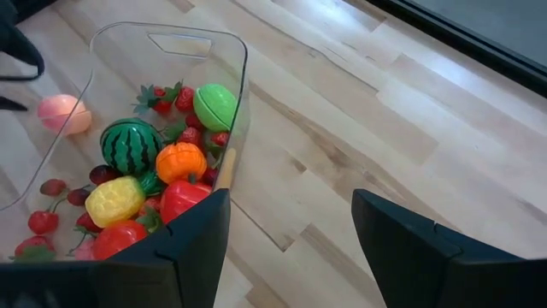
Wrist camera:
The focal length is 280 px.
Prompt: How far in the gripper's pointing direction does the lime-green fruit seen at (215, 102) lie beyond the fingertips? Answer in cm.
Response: About 22.1cm along the axis.

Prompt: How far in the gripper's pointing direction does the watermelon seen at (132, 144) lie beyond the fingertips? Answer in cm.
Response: About 17.6cm along the axis.

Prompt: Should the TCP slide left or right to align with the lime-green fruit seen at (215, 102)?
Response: From what I can see, left.

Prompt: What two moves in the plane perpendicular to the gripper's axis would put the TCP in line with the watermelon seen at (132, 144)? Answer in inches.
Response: It's 6.2in left and 1.5in down in the gripper's frame.

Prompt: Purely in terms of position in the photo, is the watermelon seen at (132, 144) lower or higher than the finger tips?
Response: In the photo, the watermelon seen at (132, 144) appears higher than the finger tips.

